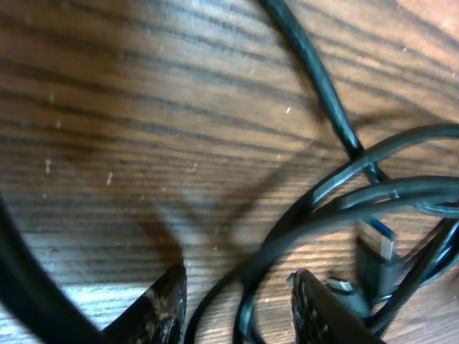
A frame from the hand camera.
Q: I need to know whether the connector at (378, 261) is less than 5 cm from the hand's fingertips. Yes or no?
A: no
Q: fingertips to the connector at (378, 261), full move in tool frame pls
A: 5.8 cm to the right, 2.0 cm down, 3.2 cm forward
